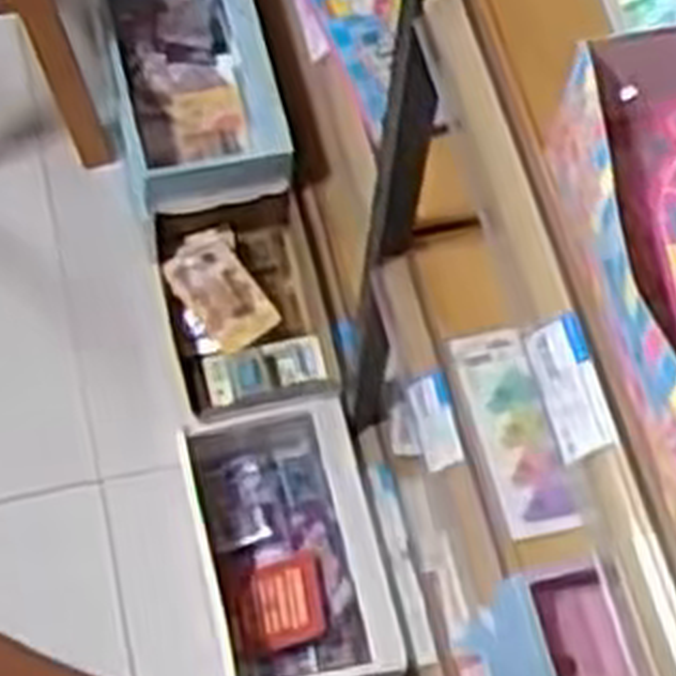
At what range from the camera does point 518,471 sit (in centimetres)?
117.0

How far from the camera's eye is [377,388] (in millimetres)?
1571

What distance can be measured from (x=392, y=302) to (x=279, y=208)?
0.467 metres

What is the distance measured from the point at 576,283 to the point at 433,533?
2.406ft

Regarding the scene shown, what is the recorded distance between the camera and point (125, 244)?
177.3cm

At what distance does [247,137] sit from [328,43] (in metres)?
0.385

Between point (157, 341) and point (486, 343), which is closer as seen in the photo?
point (486, 343)

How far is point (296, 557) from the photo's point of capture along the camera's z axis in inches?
63.31

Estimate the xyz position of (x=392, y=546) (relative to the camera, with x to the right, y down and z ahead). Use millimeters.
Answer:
(57, 219, 1565)

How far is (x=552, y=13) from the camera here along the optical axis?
947mm

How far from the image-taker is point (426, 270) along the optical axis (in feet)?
4.173

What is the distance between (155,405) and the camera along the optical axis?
67.90 inches

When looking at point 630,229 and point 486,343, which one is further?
point 486,343

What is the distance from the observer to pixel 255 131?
1.801m

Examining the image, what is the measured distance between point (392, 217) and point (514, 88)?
0.367 meters

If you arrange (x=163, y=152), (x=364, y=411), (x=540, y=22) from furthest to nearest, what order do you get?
(x=163, y=152)
(x=364, y=411)
(x=540, y=22)

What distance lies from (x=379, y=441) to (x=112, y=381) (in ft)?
1.168

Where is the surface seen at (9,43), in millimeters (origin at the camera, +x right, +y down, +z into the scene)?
(-419, -375, 1841)

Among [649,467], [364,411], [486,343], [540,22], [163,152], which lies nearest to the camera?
[649,467]

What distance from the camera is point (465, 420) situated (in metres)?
1.214

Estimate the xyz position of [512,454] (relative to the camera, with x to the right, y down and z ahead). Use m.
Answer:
(0.139, 0.092, 1.184)

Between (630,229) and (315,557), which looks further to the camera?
(315,557)
